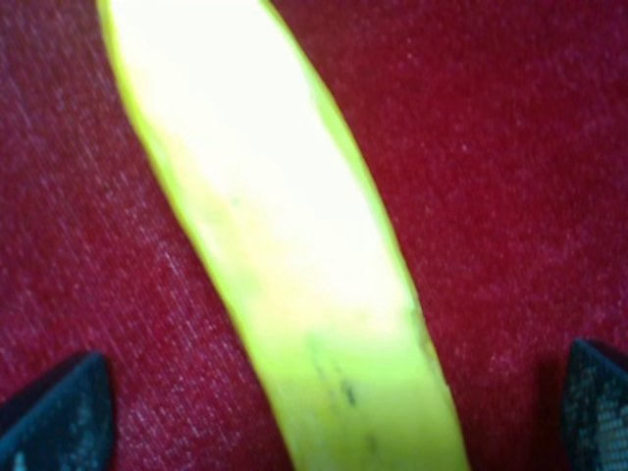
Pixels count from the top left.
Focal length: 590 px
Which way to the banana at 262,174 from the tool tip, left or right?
left
